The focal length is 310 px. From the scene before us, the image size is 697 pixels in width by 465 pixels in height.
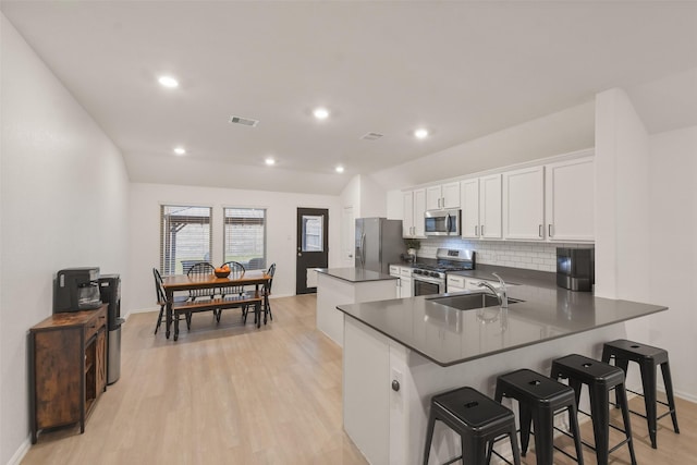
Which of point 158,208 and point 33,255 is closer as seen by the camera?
point 33,255

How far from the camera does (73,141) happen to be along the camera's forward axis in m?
2.73

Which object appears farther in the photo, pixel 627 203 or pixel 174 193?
pixel 174 193

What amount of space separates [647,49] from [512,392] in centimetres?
235

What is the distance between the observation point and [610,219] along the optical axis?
2.56 m

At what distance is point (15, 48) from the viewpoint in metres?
1.85

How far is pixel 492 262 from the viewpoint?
4566 mm

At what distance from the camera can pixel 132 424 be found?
233 centimetres

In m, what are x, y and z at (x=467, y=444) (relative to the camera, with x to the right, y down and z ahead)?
(0.54, 0.96, 1.39)

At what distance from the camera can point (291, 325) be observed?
15.7ft

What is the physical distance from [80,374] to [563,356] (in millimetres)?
3416

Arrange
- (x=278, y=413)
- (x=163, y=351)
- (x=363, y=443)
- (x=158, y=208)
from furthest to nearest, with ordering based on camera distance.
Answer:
(x=158, y=208) > (x=163, y=351) > (x=278, y=413) > (x=363, y=443)

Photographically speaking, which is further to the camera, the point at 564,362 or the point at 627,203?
the point at 627,203

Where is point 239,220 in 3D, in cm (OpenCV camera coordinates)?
(-229, -25, 647)

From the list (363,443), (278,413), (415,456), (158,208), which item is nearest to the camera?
(415,456)

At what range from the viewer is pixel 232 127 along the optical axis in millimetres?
3613

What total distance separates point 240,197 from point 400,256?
3495 mm

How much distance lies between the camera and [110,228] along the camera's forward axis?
3.99 meters

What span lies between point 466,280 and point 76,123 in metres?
4.51

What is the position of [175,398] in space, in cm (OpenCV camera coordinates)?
(-151, 145, 270)

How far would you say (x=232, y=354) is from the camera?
3646 mm

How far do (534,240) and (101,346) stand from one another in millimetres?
4511

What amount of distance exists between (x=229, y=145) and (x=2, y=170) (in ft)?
8.96
